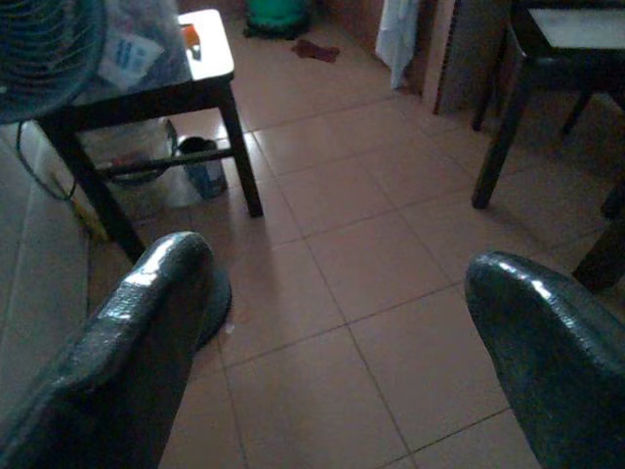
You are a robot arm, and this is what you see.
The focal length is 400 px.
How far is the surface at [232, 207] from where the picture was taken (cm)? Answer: ~115.0 cm.
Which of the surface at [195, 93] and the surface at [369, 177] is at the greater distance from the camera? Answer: The surface at [369, 177].
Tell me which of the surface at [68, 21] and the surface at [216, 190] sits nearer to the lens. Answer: The surface at [68, 21].
